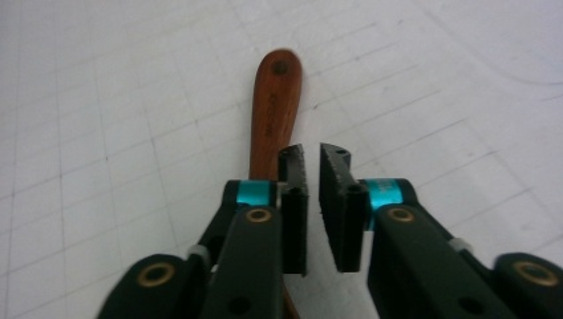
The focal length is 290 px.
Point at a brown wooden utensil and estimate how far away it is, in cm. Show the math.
Location: (278, 73)
Endpoints: (253, 113), (295, 116)
Span in pixels = sqrt((295 - 253)**2 + (116 - 113)**2) = 42 px
Real span ~ 2.0 cm
Distance from the camera = focal length * real span / span in pixels = 290 * 2.0 / 42 = 13.8 cm
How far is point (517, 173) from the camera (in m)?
0.121
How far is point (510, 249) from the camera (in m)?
0.108
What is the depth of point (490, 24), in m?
0.163
